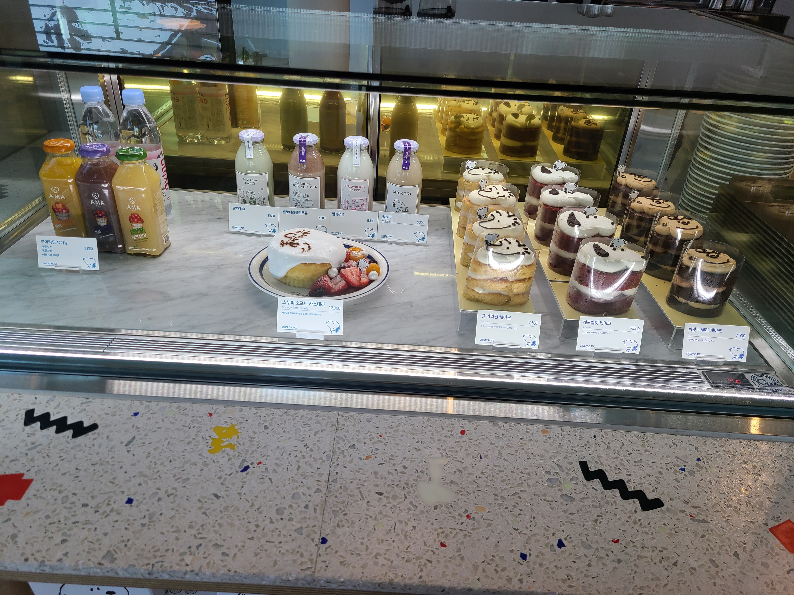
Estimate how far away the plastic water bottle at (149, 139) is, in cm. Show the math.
Edge pixels: (126, 88), (168, 213)
Real size ≈ 23.2 cm
Size in pixels = √((168 − 126)² + (213 − 88)²) = 132 px
Focal length ≈ 600 px
Distance = focal length × real size ÷ size in pixels = 600 × 23.2 ÷ 132 = 105.5 cm
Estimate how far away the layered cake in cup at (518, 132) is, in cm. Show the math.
Edge pixels: (520, 113), (520, 157)
Real size ≈ 10.3 cm
Size in pixels = 157 − 113 = 44 px
Distance = focal length × real size ÷ size in pixels = 600 × 10.3 ÷ 44 = 140.5 cm
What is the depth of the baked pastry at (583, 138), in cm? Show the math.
Edge pixels: (588, 118), (576, 159)
Real size ≈ 9.9 cm
Size in pixels = √((588 − 576)² + (159 − 118)²) = 43 px
Distance = focal length × real size ÷ size in pixels = 600 × 9.9 ÷ 43 = 138.1 cm
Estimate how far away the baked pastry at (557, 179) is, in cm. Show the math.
Edge pixels: (526, 214), (578, 170)
Real size ≈ 12.4 cm
Size in pixels = √((578 − 526)² + (214 − 170)²) = 68 px
Distance = focal length × real size ÷ size in pixels = 600 × 12.4 ÷ 68 = 109.4 cm
